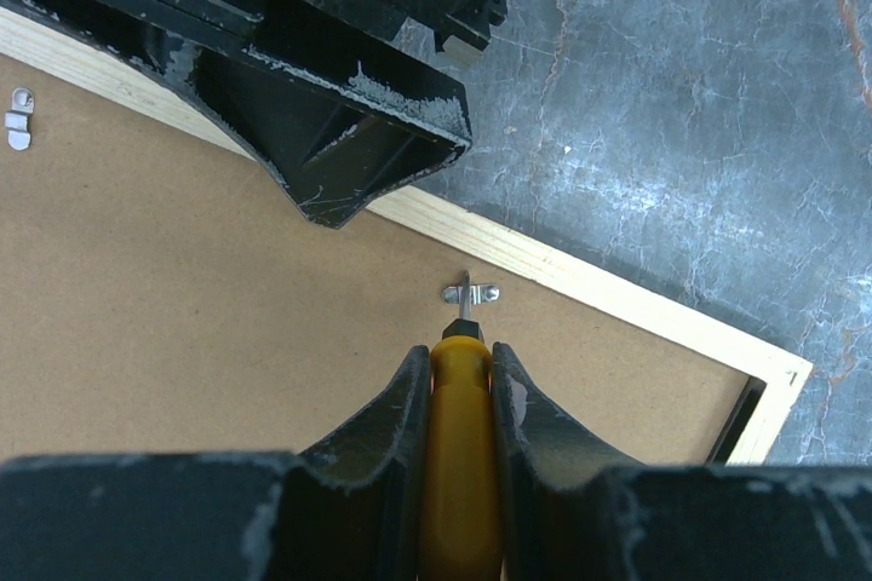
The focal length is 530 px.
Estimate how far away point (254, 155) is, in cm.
14.2
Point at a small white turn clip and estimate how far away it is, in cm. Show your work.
Pixel: (17, 118)
Opposite edges: (16, 149), (21, 88)
Size in the image = √((21 - 16)² + (149 - 88)²) = 61 px
True size ≈ 2.3 cm
Distance from the camera = focal length × true size / size in the image = 530 × 2.3 / 61 = 20.0 cm
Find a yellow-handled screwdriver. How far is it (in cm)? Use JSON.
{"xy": [459, 525], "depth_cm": 7.7}
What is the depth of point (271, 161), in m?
0.15
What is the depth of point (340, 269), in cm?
20.9
